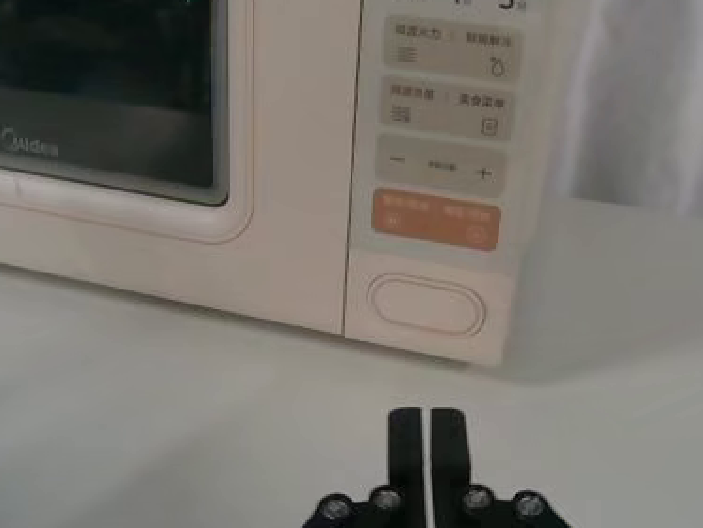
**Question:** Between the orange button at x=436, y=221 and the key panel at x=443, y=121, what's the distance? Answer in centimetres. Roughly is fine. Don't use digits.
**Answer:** five centimetres

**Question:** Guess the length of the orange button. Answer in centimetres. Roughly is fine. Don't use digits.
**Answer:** six centimetres

